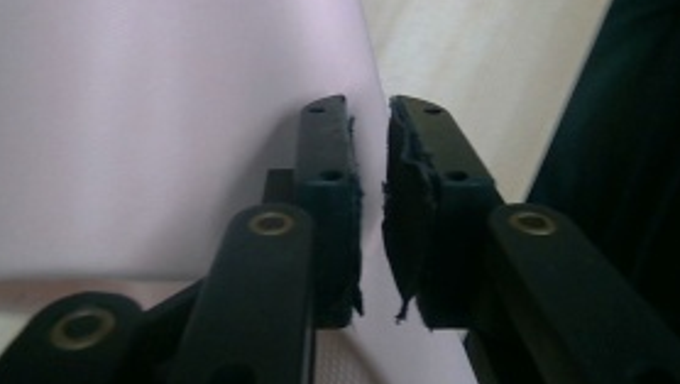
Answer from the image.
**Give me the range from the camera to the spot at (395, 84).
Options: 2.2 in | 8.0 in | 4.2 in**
8.0 in

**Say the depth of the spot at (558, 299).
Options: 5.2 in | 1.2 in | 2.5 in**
2.5 in

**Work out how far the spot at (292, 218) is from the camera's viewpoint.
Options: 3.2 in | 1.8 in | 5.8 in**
3.2 in

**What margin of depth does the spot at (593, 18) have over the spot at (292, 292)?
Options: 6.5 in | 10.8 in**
6.5 in

